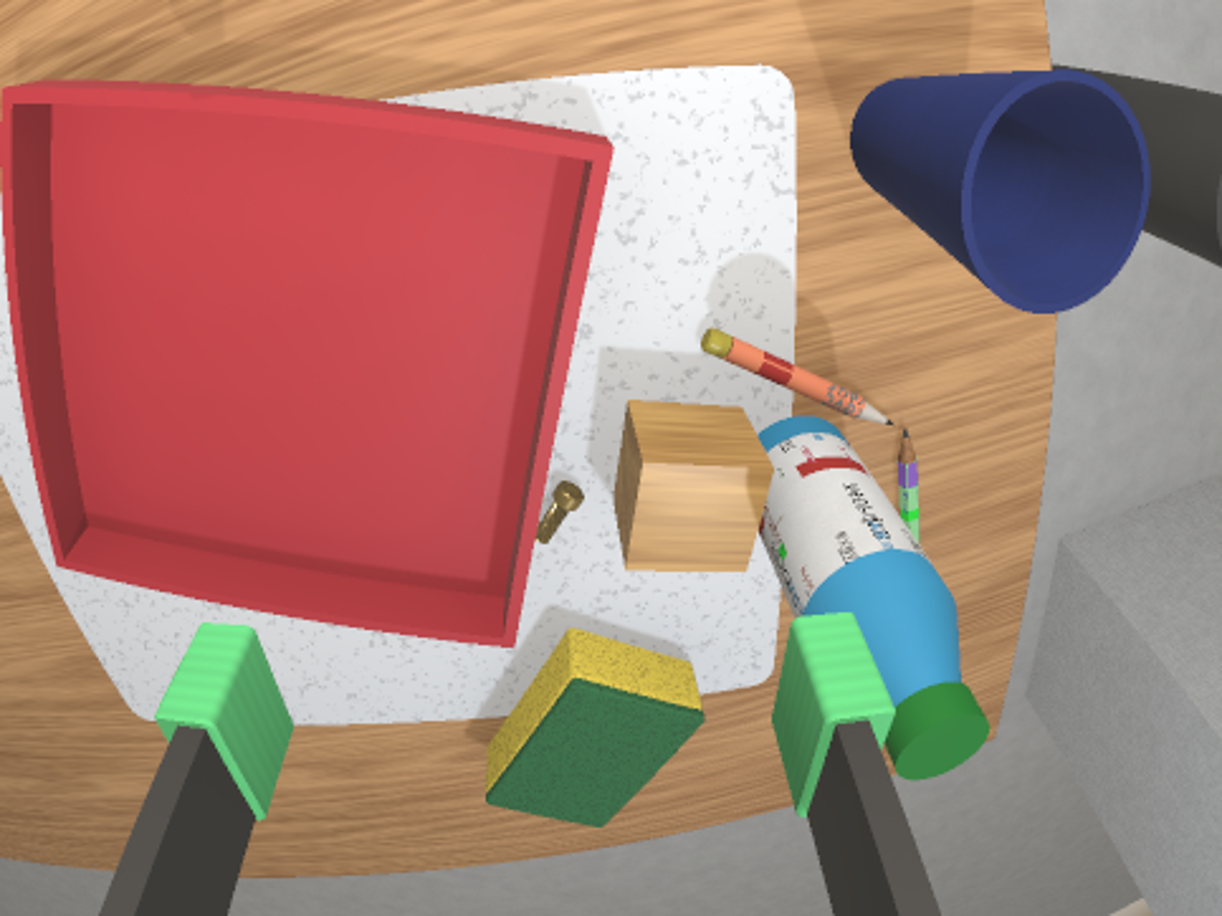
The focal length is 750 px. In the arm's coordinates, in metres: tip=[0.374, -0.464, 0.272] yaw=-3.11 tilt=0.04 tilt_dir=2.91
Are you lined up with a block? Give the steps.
Block: pixel (689, 487)
Going straight down, the gripper lands at: (526, 292)
Offset right in the picture: about 0.054 m
Offset up in the picture: about -0.059 m
Picture right, in the arm's axes = (cos(yaw), sin(yaw)) = (cos(-3.11), sin(-3.11)) = (-1.000, -0.032)
Picture up, in the arm's axes = (-sin(yaw), cos(yaw)) = (0.032, -1.000)
Move = offset right * picture right + offset up * picture up = 0.054 * (-1.000, -0.032) + (-0.059) * (0.032, -1.000) = (-0.056, 0.057) m
Target = tip + move = (0.374, -0.464) + (-0.056, 0.057) = (0.318, -0.407) m
Length of the move = sqrt((-0.056)^2 + 0.057^2) = 0.080 m
Lined up (within 0.02 m)? 0.080 >= 0.02, so no
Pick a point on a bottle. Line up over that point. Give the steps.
Bottle: pixel (874, 578)
Going straight down, the gripper lands at: (526, 292)
Offset right in the picture: about 0.102 m
Offset up in the picture: about -0.060 m
Picture right, in the arm's axes = (cos(yaw), sin(yaw)) = (cos(-3.11), sin(-3.11)) = (-1.000, -0.032)
Picture up, in the arm's axes = (-sin(yaw), cos(yaw)) = (0.032, -1.000)
Move = offset right * picture right + offset up * picture up = 0.102 * (-1.000, -0.032) + (-0.060) * (0.032, -1.000) = (-0.104, 0.057) m
Target = tip + move = (0.374, -0.464) + (-0.104, 0.057) = (0.270, -0.407) m
Length of the move = sqrt((-0.104)^2 + 0.057^2) = 0.119 m
Lined up already (within 0.02 m)? 0.119 >= 0.02, so no
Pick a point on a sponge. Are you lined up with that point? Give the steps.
Sponge: pixel (590, 730)
Going straight down, the gripper lands at: (526, 292)
Offset right in the picture: about 0.017 m
Offset up in the picture: about -0.201 m
Picture right, in the arm's axes = (cos(yaw), sin(yaw)) = (cos(-3.11), sin(-3.11)) = (-1.000, -0.032)
Picture up, in the arm's axes = (-sin(yaw), cos(yaw)) = (0.032, -1.000)
Move = offset right * picture right + offset up * picture up = 0.017 * (-1.000, -0.032) + (-0.201) * (0.032, -1.000) = (-0.023, 0.200) m
Target = tip + move = (0.374, -0.464) + (-0.023, 0.200) = (0.351, -0.264) m
Length of the move = sqrt((-0.023)^2 + 0.200^2) = 0.201 m
Lined up (within 0.02 m)? 0.201 >= 0.02, so no
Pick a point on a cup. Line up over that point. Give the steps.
Cup: pixel (1028, 175)
Going straight down, the gripper lands at: (526, 292)
Offset right in the picture: about 0.170 m
Offset up in the picture: about 0.055 m
Picture right, in the arm's axes = (cos(yaw), sin(yaw)) = (cos(-3.11), sin(-3.11)) = (-1.000, -0.032)
Picture up, in the arm's axes = (-sin(yaw), cos(yaw)) = (0.032, -1.000)
Move = offset right * picture right + offset up * picture up = 0.170 * (-1.000, -0.032) + 0.055 * (0.032, -1.000) = (-0.168, -0.060) m
Target = tip + move = (0.374, -0.464) + (-0.168, -0.060) = (0.206, -0.524) m
Length of the move = sqrt((-0.168)^2 + (-0.060)^2) = 0.178 m
Lined up already (within 0.02 m)? 0.178 >= 0.02, so no
